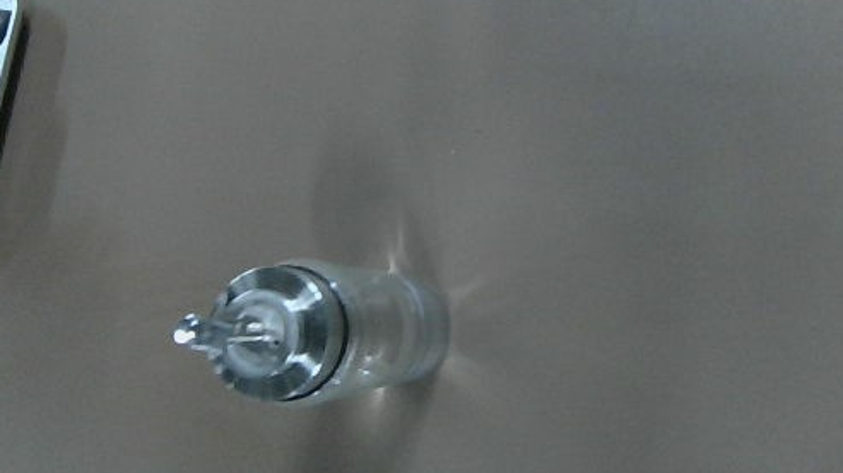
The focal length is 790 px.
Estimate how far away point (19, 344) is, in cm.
50.7
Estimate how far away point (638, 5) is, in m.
0.46
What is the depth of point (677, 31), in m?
0.45
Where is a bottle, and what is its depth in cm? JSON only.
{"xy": [310, 332], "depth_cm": 29.5}
